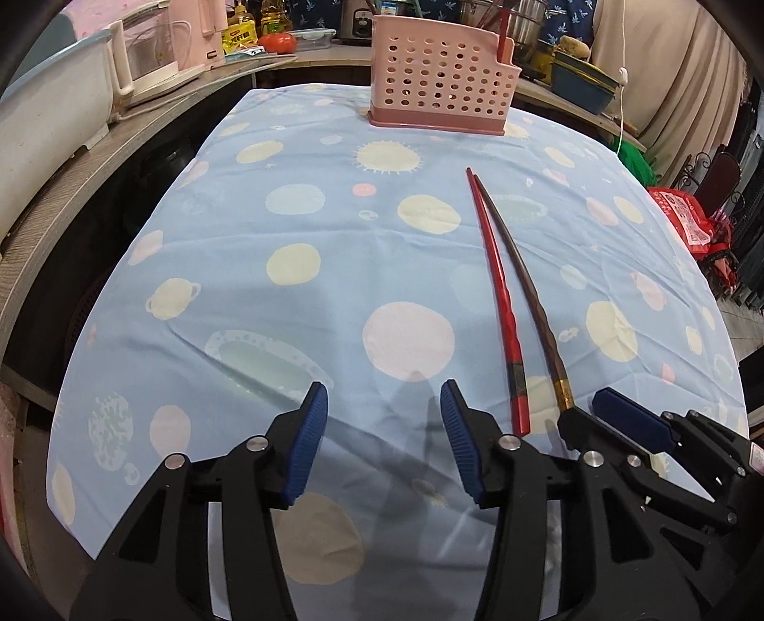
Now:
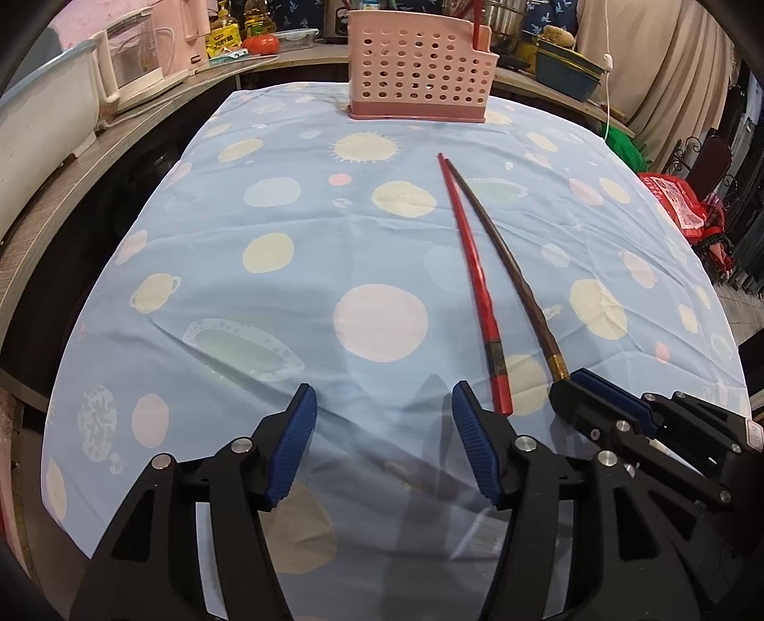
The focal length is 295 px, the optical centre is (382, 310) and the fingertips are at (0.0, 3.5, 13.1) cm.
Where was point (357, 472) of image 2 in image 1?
[385, 488]
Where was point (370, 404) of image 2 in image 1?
[399, 423]
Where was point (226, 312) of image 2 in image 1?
[249, 324]
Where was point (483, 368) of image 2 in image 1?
[505, 388]
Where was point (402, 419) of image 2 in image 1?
[428, 437]
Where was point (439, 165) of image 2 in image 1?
[467, 180]
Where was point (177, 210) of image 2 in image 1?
[194, 212]
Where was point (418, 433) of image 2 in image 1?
[443, 452]
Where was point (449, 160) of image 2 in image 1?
[477, 176]
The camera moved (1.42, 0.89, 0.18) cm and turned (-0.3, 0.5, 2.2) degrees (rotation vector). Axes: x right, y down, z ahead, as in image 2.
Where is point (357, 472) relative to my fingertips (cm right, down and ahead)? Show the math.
Match in image 1: (385, 488)
Lens distortion: too large to triangulate
Depth by eye ≈ 11.2 cm
Right of the camera ≈ -1.1 cm
Down from the camera ≈ 6.9 cm
From the fingertips = (right, down, depth) - fingertips = (-1.1, 6.9, 11.2) - (0.0, 3.5, 13.1) = (-1.1, 3.4, -1.9) cm
Between the fingers? no
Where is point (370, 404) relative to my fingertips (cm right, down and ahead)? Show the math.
Match in image 1: (399, 423)
Lens distortion: small
Corrected for the turn = (399, 423) rotated by (0.3, -0.5, -2.2) degrees = (401, 420)
Disparity in x = 401 - 370 = 31 px
Pixels from centre = 401 - 382 = 19 px
Depth = (focal length × move right - pixels from centre × move ahead) / disparity = (295 × 1.42 - 19 × 0.18) / 31 = (418.9 - 3.42) / 31 = 415.48 / 31 = 13.4 cm
Right of the camera ≈ -0.6 cm
Down from the camera ≈ 4.5 cm
From the fingertips = (right, down, depth) - fingertips = (-0.6, 4.5, 13.4) - (0.0, 3.5, 13.1) = (-0.6, 1.0, 0.3) cm
Between the fingers? maybe
